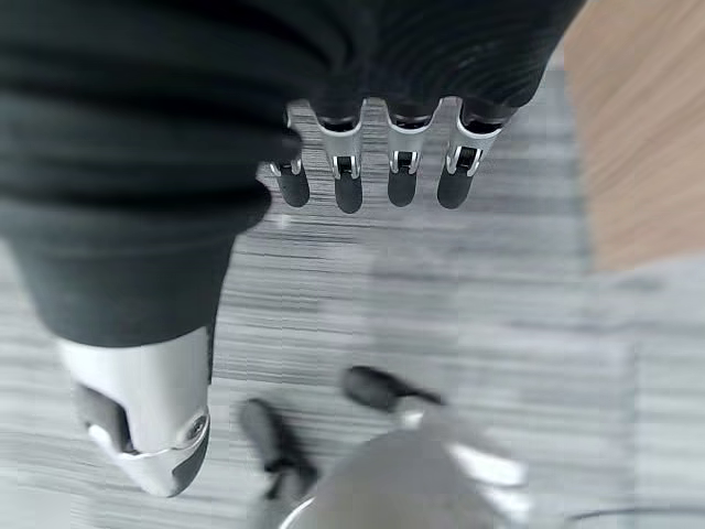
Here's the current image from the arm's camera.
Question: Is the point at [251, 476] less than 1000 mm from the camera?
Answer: yes

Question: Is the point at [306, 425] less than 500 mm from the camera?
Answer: no

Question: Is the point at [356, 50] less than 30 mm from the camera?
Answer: no

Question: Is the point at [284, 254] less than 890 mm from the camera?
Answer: yes

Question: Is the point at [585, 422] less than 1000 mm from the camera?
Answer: yes

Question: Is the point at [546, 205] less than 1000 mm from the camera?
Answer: yes

